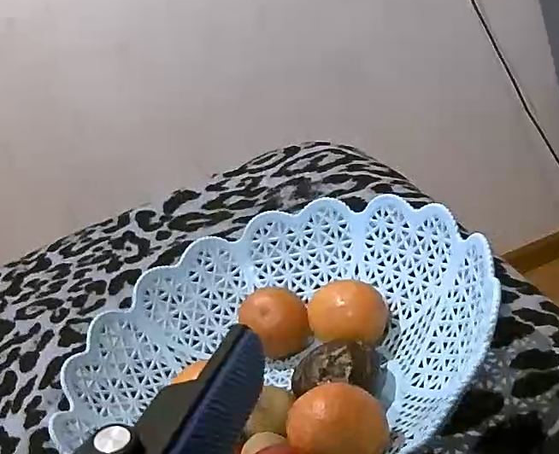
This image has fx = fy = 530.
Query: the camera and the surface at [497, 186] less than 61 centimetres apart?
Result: No
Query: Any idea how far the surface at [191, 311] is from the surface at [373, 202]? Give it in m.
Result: Around 0.126 metres, point to point.
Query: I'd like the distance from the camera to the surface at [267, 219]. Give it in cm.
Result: Approximately 32.4 centimetres.
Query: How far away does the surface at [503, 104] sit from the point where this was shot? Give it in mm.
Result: I'd say 1259 millimetres.
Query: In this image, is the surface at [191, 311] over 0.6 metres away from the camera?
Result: No
